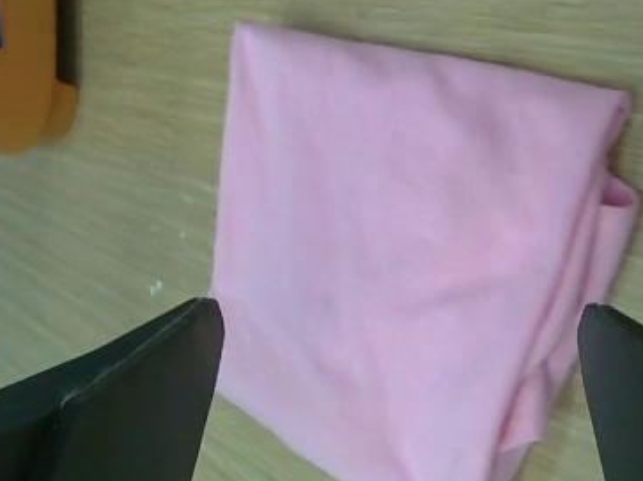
(1) Point 193,122 or point 6,131, which one's closer? Format: JSON
Solution: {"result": "point 193,122"}
(2) What is the distance between the camera and point 165,453? I need it in meters. Format: JSON
Solution: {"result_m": 0.121}
(3) the depth at point 124,282? I need it in meters. Format: JSON
Solution: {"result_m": 0.565}
(4) How far off is point 617,82 from point 124,282? I need it in meters. Format: JSON
Solution: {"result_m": 0.412}
(5) Is it point 617,82 or point 379,289 that's closer to the camera? Format: JSON
Solution: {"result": "point 617,82"}
(6) What's the straight distance from point 312,324 over to point 193,122? I need it in meters. Format: JSON
Solution: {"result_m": 0.184}
(7) Estimate the distance between the camera and point 312,324. I need it in meters. Format: JSON
Solution: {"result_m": 0.373}
